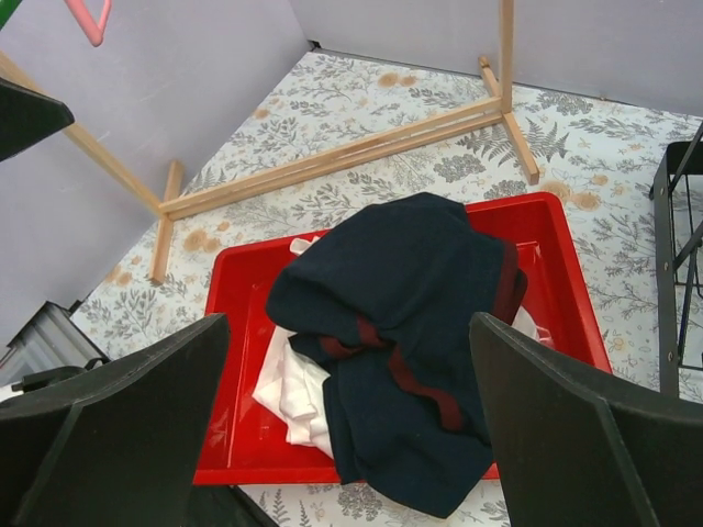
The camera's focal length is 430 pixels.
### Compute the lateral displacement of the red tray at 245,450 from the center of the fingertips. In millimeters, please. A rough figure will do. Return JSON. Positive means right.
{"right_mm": -127}

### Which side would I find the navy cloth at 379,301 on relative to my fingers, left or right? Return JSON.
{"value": "right"}

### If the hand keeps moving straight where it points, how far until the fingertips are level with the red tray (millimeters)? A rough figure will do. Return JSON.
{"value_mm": 83}

